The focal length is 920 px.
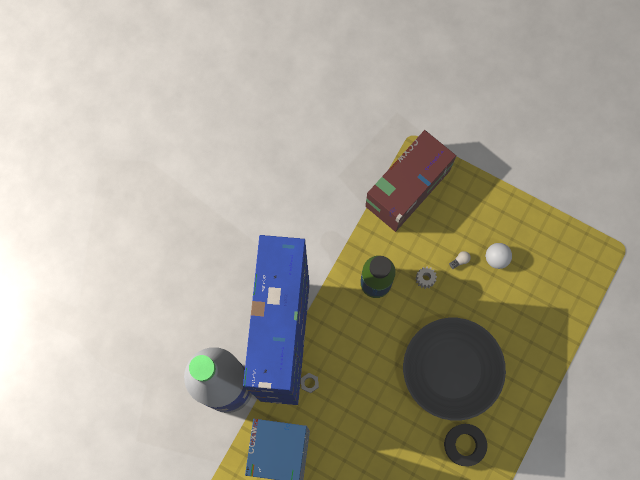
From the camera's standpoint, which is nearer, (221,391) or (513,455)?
(221,391)

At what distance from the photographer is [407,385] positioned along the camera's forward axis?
4.454 feet

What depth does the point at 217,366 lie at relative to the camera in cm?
113.2

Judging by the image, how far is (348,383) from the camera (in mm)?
1382

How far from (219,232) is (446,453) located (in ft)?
1.579

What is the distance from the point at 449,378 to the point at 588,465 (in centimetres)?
23.8

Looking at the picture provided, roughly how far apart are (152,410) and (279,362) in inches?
14.44

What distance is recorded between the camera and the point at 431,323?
1.379 metres

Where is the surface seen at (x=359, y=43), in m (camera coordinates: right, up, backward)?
(0.065, 0.323, -1.513)

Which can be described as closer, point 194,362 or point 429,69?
point 194,362

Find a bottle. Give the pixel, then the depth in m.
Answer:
[377,276], 1.296 m

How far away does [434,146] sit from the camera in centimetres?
138.6

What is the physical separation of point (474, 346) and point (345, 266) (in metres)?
0.231

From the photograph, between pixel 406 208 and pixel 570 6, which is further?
pixel 570 6

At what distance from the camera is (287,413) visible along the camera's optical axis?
137.2 centimetres

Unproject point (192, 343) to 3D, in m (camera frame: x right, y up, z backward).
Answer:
(-0.194, -0.158, -1.399)

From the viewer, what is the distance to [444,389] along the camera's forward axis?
4.511 ft

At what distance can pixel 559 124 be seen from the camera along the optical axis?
1.477 meters
